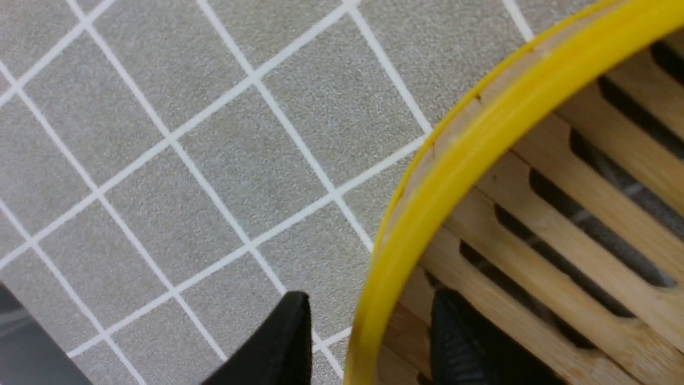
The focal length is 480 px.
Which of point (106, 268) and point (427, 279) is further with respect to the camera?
point (106, 268)

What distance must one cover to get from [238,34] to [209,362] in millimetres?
130

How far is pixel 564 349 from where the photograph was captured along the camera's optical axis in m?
0.15

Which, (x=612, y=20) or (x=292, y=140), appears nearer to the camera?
(x=612, y=20)

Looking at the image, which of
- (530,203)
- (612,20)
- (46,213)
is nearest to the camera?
(612,20)

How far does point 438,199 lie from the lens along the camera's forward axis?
0.10 m

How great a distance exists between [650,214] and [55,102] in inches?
8.10

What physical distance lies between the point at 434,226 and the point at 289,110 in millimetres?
83

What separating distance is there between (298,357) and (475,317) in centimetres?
4.0

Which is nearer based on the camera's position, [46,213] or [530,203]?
[530,203]

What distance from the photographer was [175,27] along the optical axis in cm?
16.9

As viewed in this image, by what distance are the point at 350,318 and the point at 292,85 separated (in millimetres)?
89

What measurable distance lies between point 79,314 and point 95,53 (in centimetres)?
10.8

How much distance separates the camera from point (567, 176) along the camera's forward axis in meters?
0.14

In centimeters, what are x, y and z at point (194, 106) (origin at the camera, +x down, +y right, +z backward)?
(-3.4, -5.7, -17.5)

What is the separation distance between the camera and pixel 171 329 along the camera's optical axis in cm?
20.1

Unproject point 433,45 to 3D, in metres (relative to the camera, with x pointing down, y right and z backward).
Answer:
(-0.050, 0.026, -0.156)

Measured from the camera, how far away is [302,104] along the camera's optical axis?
6.59 inches

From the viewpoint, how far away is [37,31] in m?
0.18

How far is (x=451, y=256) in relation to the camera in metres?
0.14

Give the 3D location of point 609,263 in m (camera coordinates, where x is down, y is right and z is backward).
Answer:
(0.018, 0.073, -0.138)

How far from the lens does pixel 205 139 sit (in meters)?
0.18

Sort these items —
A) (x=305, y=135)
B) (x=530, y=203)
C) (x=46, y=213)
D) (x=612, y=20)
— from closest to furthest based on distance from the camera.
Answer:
1. (x=612, y=20)
2. (x=530, y=203)
3. (x=305, y=135)
4. (x=46, y=213)
